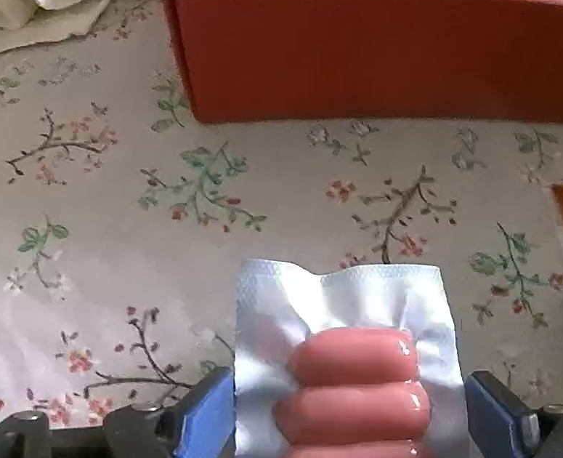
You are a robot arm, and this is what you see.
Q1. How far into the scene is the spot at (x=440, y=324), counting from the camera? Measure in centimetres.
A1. 15.1 cm or so.

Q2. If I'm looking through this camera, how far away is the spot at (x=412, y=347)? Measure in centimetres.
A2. About 14.4 cm.

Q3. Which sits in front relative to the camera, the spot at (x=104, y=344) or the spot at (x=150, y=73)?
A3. The nearer one is the spot at (x=104, y=344).

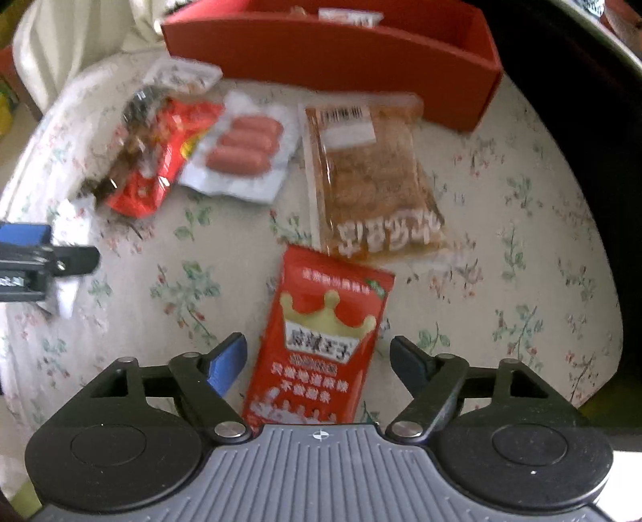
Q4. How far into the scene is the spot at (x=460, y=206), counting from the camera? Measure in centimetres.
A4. 18.4 cm or so.

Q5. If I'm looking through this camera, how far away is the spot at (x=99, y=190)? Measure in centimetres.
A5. About 16.5 cm.

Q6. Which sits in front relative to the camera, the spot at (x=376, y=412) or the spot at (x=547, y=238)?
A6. The nearer one is the spot at (x=376, y=412).

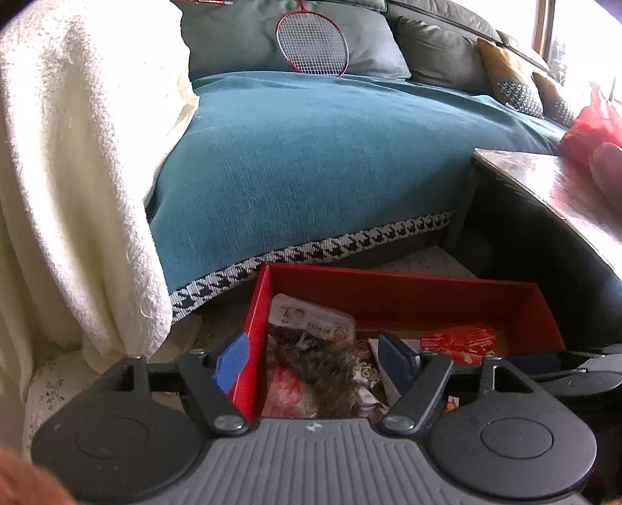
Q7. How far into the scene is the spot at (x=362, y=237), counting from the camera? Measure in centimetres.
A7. 27.8 cm or so.

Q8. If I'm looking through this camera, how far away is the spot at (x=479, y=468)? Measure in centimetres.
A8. About 4.1 cm.

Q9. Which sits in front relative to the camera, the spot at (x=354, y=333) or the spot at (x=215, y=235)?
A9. The nearer one is the spot at (x=215, y=235).

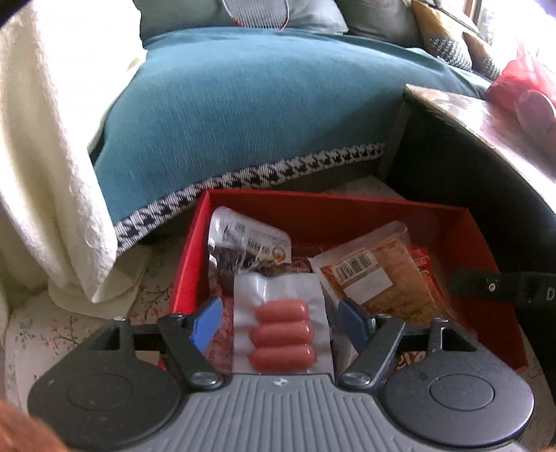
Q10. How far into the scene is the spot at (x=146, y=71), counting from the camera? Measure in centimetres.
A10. 23.2 cm or so.

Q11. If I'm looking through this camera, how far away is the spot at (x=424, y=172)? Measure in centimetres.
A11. About 30.6 cm.

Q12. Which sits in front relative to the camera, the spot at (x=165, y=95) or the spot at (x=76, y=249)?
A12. The nearer one is the spot at (x=76, y=249).

